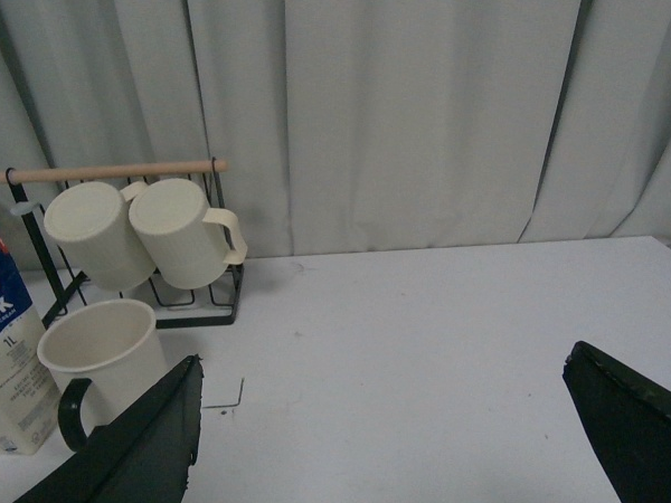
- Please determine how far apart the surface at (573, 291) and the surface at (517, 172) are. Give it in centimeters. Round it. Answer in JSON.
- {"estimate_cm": 17}
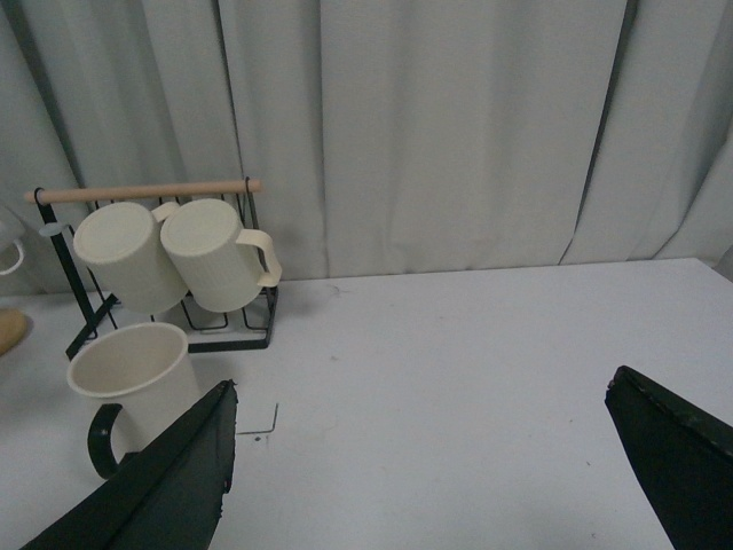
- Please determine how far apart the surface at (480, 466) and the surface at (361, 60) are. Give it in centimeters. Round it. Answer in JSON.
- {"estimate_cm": 40}
